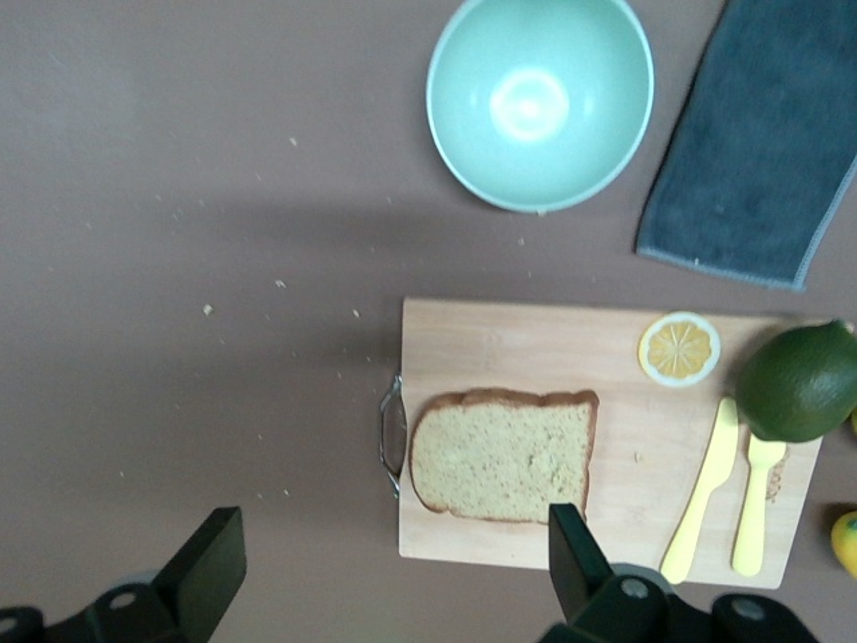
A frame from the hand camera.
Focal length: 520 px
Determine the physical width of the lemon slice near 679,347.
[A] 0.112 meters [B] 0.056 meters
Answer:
[B] 0.056 meters
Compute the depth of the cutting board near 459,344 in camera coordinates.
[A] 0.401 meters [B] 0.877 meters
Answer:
[A] 0.401 meters
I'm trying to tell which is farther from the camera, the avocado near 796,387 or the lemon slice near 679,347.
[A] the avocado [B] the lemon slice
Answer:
[B] the lemon slice
